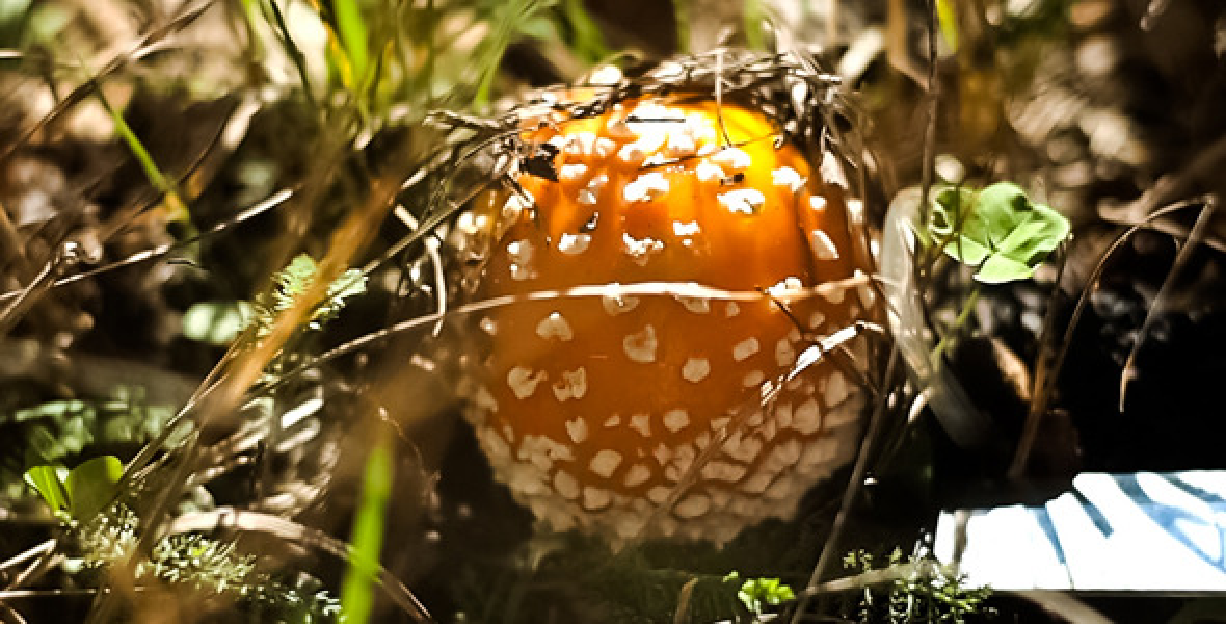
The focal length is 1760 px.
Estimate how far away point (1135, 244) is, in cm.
25.4
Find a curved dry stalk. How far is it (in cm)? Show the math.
Position in the image: (1062, 352)
Opposite edges: (1006, 473), (1185, 200)
Span in the image = √((1185 − 1006)² + (473 − 200)²) = 326 px
Physical span ≈ 4.5 cm
Distance = focal length × physical span ÷ span in the image = 1760 × 4.5 ÷ 326 = 24.3 cm
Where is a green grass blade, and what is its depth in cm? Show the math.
Position in the image: (148, 163)
Opposite edges: (96, 90), (190, 223)
Span in the image = √((190 − 96)² + (223 − 90)²) = 163 px
Physical span ≈ 2.4 cm
Distance = focal length × physical span ÷ span in the image = 1760 × 2.4 ÷ 163 = 25.9 cm
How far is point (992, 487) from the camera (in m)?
0.237
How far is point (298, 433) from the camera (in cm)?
25.0
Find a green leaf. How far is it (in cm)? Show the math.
Position in the image: (996, 231)
Opposite edges: (931, 217), (1060, 242)
Span in the image = √((1060 − 931)² + (242 − 217)²) = 131 px
Physical span ≈ 1.8 cm
Distance = focal length × physical span ÷ span in the image = 1760 × 1.8 ÷ 131 = 24.2 cm
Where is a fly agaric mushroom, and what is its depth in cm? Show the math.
Position in the image: (668, 352)
Opposite edges: (663, 98), (663, 535)
Span in the image = 535 − 98 = 437 px
Physical span ≈ 5.7 cm
Distance = focal length × physical span ÷ span in the image = 1760 × 5.7 ÷ 437 = 23.0 cm
